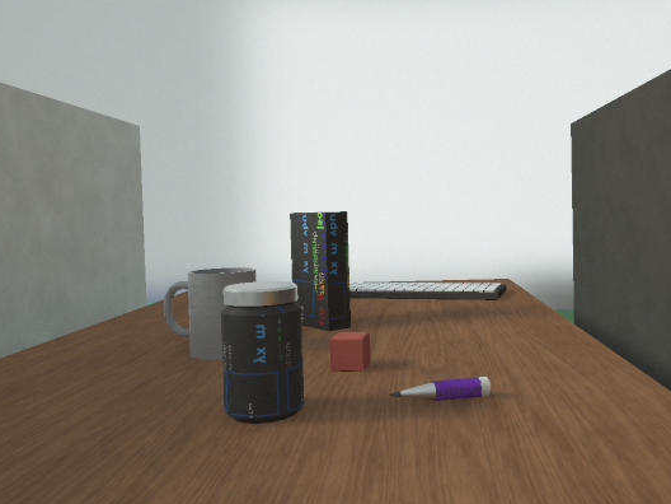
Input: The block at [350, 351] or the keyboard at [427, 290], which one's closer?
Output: the block
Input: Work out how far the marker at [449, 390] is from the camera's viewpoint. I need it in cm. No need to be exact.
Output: 55 cm
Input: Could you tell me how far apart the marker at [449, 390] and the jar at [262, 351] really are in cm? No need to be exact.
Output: 16 cm
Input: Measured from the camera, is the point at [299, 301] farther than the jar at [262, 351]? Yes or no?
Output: yes
